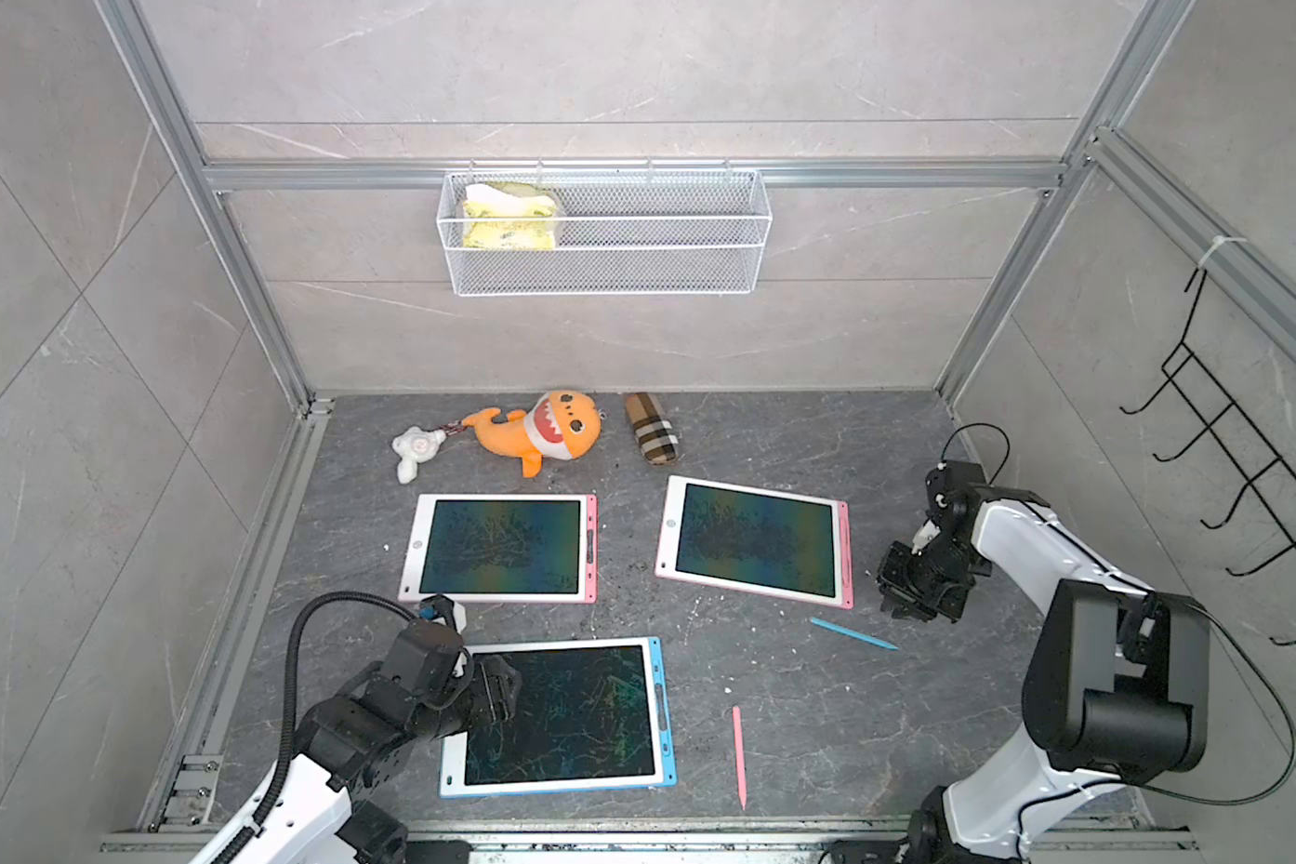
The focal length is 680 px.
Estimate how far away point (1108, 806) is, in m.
0.801
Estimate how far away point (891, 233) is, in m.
1.021
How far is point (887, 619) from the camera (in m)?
0.950
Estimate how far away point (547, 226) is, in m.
0.890
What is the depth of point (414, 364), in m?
1.216
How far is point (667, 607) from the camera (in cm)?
96.5
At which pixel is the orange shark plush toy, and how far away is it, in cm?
(563, 425), 107.3 cm
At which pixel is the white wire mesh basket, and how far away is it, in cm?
(541, 230), 88.1 cm
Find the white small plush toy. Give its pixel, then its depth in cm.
(414, 445), 109.9 cm
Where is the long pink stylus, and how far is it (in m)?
(742, 757), 0.834 m
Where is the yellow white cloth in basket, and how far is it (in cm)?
(504, 217), 88.6 cm
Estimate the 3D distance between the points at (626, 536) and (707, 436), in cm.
24.8
